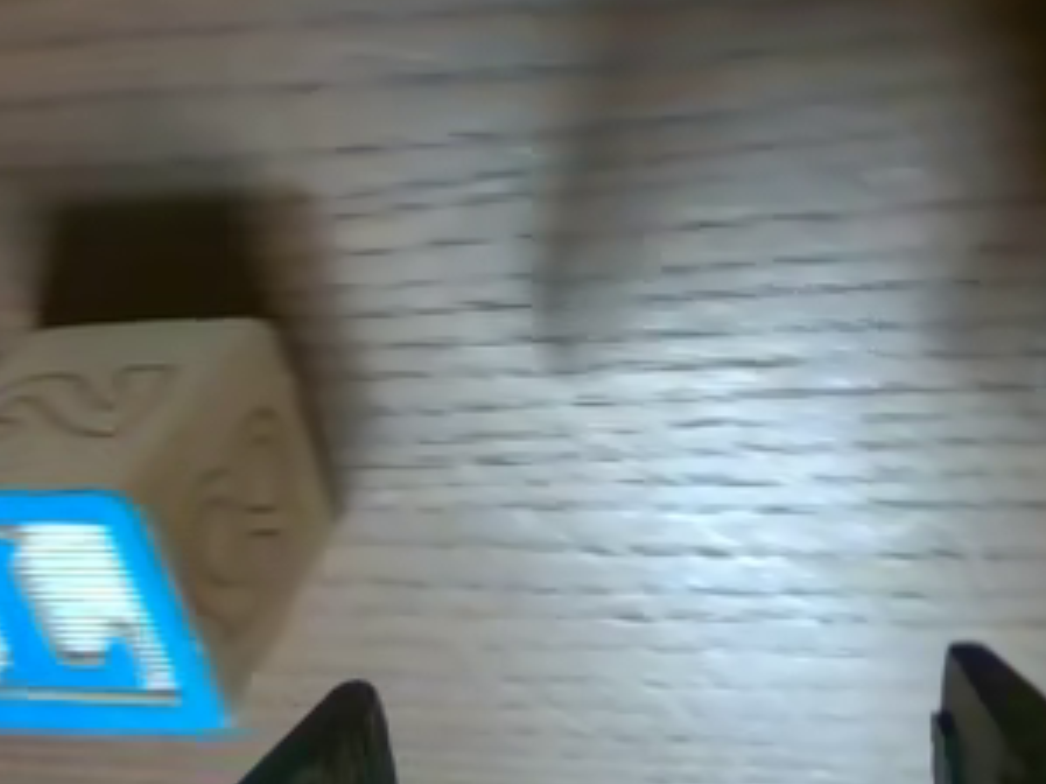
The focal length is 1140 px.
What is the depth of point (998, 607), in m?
0.127
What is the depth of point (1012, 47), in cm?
9.6
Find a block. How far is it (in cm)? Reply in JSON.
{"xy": [96, 519], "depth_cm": 9.8}
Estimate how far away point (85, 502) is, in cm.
9.7
